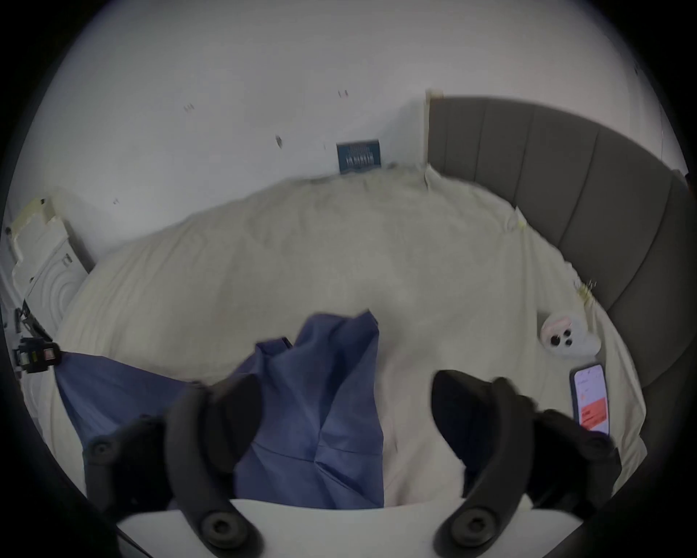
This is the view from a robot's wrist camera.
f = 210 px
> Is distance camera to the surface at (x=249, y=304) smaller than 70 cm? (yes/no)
Yes
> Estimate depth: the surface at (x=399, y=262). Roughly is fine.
31 cm
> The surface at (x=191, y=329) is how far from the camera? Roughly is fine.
27 cm
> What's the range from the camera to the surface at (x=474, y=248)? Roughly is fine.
30 cm
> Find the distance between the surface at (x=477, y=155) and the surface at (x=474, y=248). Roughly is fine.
33 cm
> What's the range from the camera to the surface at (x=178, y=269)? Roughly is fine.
41 cm
